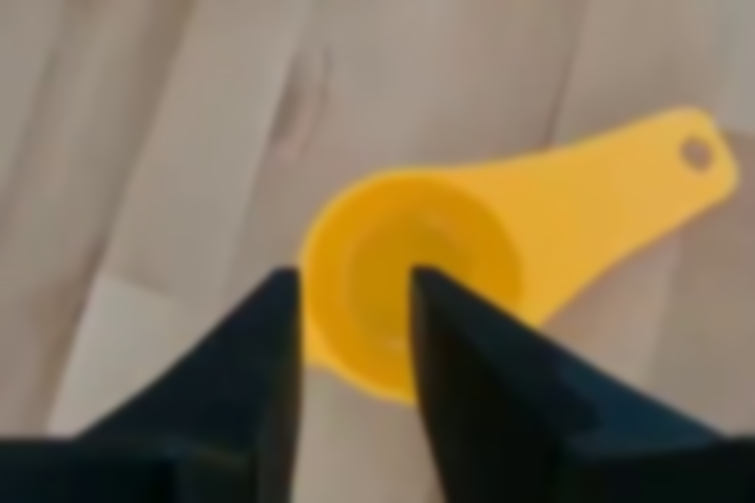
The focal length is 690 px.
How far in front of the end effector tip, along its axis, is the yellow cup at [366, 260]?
Around 8.9 cm.

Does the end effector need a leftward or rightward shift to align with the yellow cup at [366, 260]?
Right.

